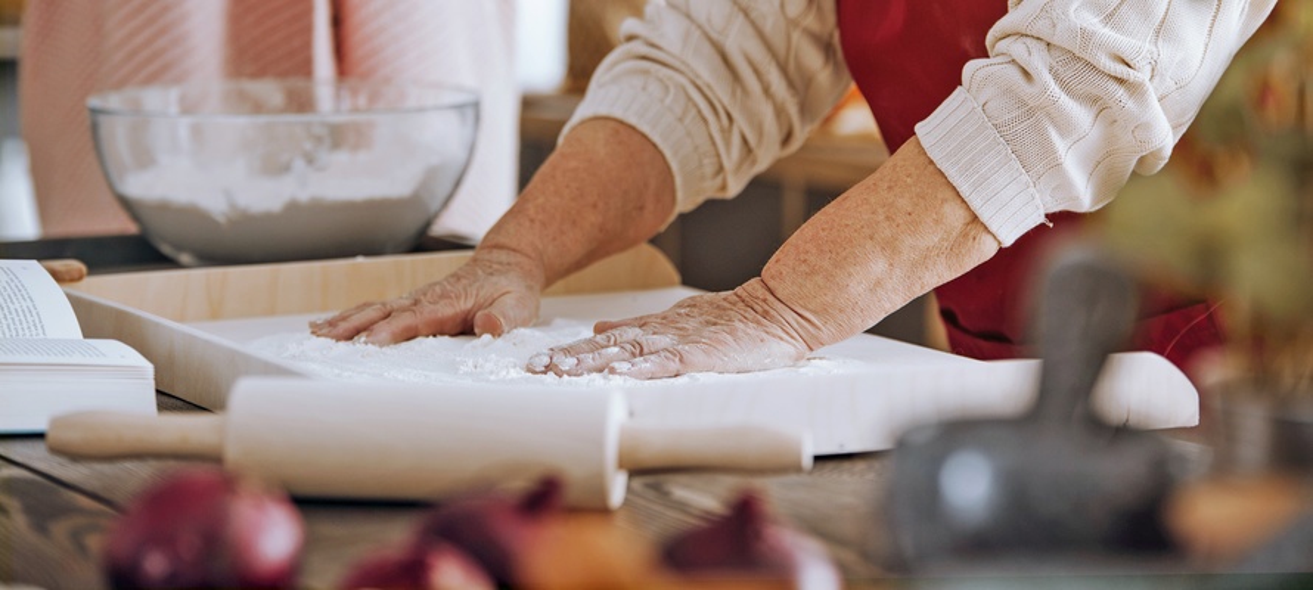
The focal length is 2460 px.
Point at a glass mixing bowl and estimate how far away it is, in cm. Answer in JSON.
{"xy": [282, 165], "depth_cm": 198.5}
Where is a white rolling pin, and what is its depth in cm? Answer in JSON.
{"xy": [424, 437], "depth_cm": 120.0}
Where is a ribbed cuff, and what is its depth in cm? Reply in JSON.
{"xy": [660, 130], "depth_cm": 189.5}
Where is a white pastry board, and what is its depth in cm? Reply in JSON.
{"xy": [797, 400], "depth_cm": 133.6}
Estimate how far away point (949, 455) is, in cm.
102.2
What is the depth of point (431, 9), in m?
2.446
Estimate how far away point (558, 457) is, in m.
1.189
